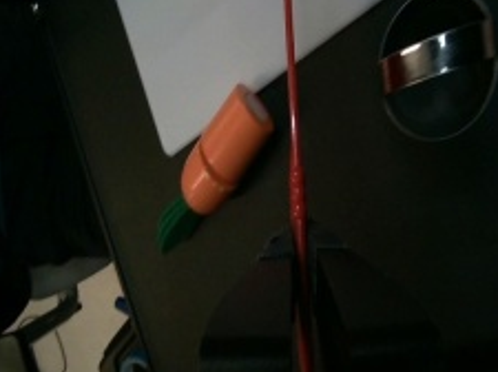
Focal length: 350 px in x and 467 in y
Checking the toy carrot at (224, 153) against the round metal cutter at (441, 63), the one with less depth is the round metal cutter.
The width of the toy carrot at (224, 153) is 1.4 in.
